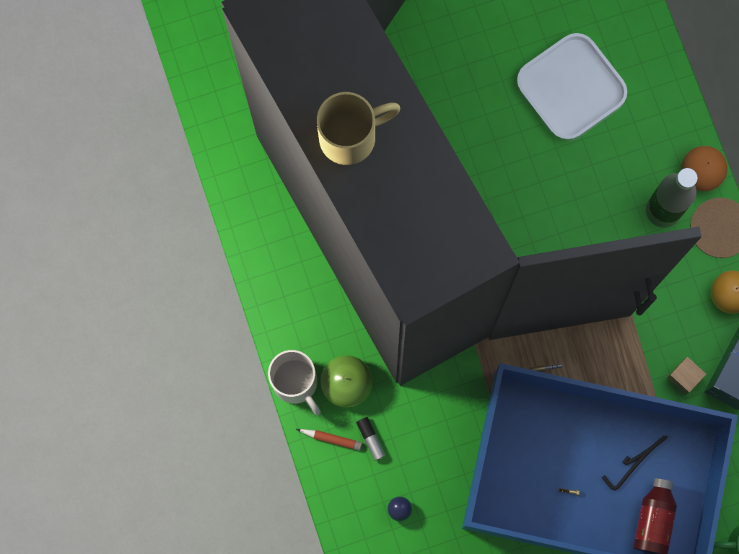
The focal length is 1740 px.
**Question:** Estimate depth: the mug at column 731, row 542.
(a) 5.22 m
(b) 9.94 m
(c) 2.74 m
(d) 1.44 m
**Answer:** (c) 2.74 m

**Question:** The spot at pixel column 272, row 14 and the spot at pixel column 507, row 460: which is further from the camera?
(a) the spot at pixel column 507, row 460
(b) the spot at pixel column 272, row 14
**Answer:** (a) the spot at pixel column 507, row 460

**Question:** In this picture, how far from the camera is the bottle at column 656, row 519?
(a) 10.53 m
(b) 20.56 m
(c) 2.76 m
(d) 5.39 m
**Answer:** (c) 2.76 m

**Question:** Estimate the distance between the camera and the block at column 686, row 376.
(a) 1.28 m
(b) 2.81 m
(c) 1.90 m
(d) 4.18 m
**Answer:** (b) 2.81 m

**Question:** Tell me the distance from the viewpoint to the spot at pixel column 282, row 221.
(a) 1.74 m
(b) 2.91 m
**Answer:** (b) 2.91 m

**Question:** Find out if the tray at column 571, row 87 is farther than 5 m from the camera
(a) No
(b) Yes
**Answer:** (a) No

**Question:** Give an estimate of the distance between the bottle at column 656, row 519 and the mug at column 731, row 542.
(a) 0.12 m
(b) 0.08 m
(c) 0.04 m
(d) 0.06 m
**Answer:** (a) 0.12 m

